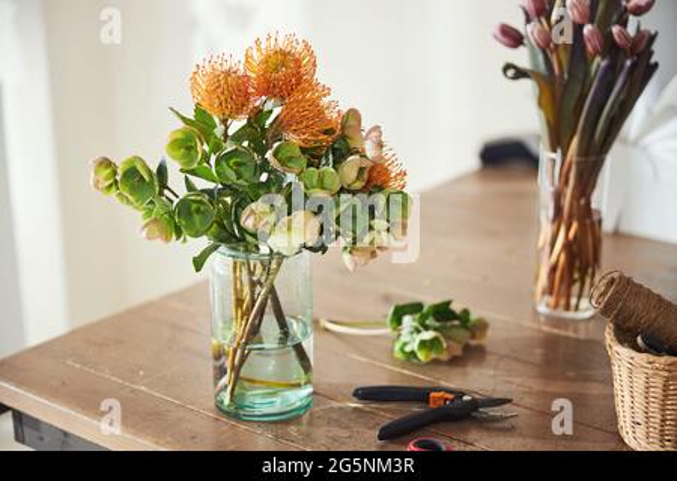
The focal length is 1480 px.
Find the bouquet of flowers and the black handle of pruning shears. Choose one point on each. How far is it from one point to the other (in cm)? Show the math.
Bouquet of flowers: at (267, 179), depth ≈ 157.6 cm
Black handle of pruning shears: at (426, 420), depth ≈ 166.1 cm
Offset in the image plane ≈ 31.8 cm
Depth offset = 166.1 − 157.6 = 8.5 cm
Distance = √(offset in the image plane² + depth offset²) = √(31.8² + 8.5²) = 32.9 cm
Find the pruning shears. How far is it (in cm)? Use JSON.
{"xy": [437, 403], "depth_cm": 170.5}
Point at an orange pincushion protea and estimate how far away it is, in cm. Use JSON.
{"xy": [280, 65], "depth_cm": 156.3}
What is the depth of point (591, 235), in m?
1.968
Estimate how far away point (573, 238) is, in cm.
196.6
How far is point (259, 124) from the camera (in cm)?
158.4
